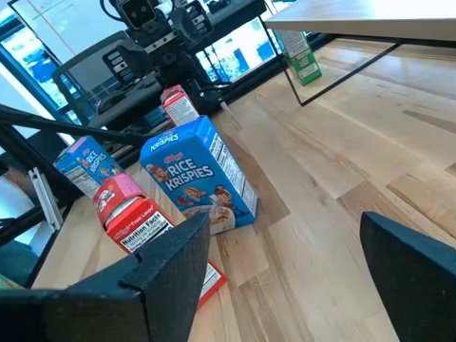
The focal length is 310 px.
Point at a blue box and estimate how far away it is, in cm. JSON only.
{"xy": [187, 160], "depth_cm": 30.4}
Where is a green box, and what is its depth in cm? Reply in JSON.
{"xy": [293, 39], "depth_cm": 54.9}
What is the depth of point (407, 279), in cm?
7.7
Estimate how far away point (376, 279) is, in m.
0.093
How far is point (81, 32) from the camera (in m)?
2.582
